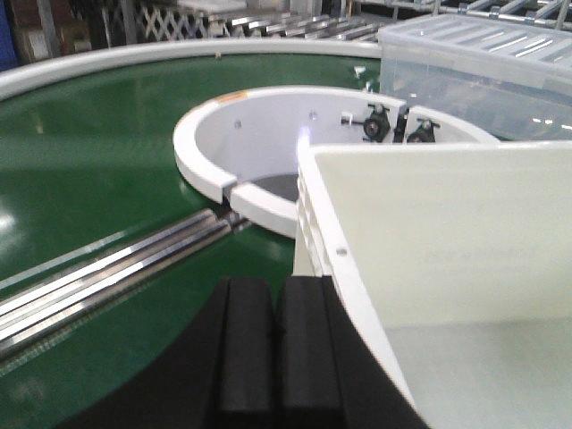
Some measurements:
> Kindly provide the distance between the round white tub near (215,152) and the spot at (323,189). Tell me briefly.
~0.710 m
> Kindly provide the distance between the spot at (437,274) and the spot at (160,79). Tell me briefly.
~1.042 m
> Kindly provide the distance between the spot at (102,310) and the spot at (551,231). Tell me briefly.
~0.483 m
